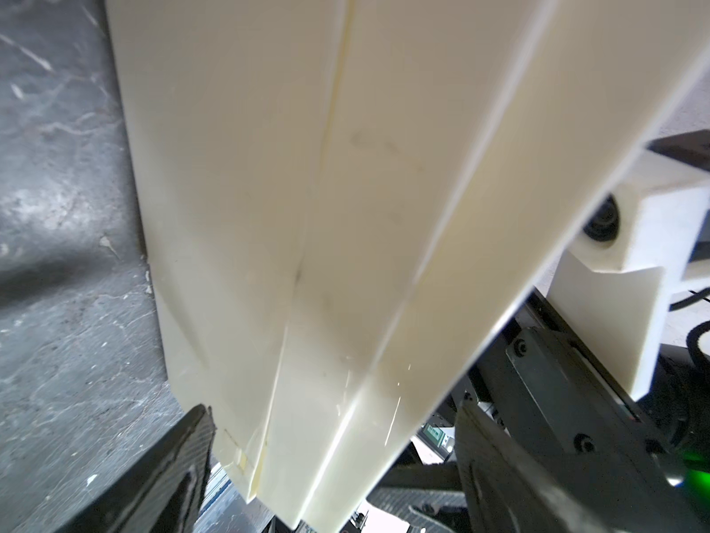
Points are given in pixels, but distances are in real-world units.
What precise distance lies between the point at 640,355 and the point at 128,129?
0.573 ft

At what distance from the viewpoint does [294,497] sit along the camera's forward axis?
0.13 metres

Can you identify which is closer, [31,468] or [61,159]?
[61,159]

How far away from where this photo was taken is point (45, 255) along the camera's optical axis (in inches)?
2.92

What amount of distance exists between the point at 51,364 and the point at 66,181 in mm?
60

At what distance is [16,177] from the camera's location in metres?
0.06

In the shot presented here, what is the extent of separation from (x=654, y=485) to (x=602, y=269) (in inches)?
2.26

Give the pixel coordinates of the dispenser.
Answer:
[277, 185]

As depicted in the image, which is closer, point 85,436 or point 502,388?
point 85,436

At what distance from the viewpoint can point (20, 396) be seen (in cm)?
8.8

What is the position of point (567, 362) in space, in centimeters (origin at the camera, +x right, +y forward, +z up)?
(8.1, 12.3, -3.4)

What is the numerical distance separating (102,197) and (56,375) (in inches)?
2.44

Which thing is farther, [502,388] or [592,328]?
[502,388]

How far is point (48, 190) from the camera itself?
0.222ft

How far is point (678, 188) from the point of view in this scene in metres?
0.09

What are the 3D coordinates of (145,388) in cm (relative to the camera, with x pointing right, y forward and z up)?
(-9.7, 13.2, -5.3)

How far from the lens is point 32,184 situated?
6.5 centimetres

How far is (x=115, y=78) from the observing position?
0.07 metres
